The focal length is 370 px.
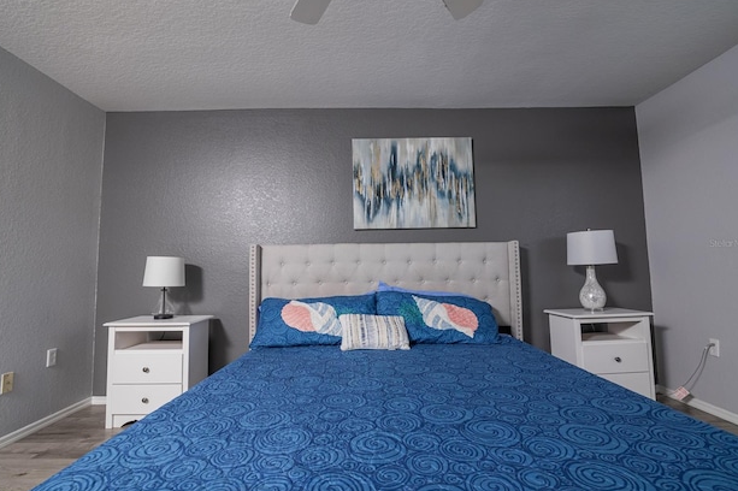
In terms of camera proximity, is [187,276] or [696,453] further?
[187,276]

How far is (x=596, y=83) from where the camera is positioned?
270cm

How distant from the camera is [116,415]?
7.75ft

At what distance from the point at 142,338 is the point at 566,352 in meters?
3.03

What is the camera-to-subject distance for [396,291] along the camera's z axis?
256 centimetres

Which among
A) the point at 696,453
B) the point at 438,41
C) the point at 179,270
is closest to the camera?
the point at 696,453

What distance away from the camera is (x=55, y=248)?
252 cm

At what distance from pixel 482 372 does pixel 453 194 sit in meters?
1.67

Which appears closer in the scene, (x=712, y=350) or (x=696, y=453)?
(x=696, y=453)

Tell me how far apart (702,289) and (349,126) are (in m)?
2.76

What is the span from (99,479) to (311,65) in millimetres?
2319

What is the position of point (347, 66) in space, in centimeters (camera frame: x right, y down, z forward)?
(-14, -116, 242)

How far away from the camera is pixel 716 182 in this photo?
7.98 feet

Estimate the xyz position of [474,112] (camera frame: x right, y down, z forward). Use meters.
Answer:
(0.86, -1.09, 3.05)

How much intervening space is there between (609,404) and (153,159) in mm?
3268

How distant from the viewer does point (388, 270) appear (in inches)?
112

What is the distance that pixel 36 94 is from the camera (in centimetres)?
240

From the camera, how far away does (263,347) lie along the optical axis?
88.9 inches

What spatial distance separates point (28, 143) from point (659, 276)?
450 cm

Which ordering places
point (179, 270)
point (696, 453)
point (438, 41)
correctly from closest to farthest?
point (696, 453)
point (438, 41)
point (179, 270)

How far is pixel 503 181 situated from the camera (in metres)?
3.01

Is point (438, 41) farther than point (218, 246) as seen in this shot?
No

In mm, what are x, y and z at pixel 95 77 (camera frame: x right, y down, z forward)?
(-1829, -1124, 2487)
